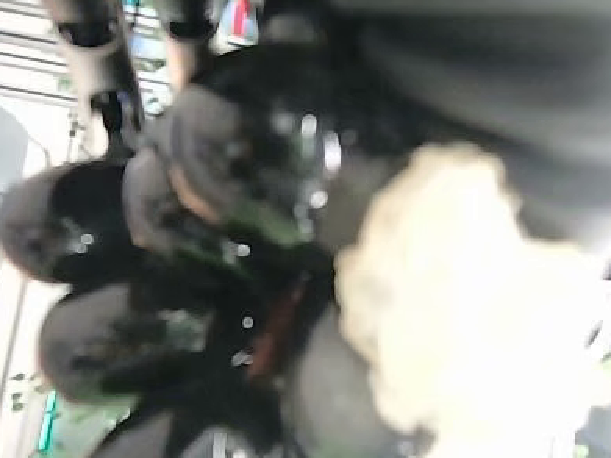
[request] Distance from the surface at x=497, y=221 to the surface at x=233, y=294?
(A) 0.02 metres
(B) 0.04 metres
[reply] B
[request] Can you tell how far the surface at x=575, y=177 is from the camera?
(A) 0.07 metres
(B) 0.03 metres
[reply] A
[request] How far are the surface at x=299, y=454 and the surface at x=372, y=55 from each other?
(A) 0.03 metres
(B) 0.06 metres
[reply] B
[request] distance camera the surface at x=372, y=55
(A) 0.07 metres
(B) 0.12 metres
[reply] A
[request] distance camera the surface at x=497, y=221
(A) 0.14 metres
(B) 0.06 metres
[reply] B
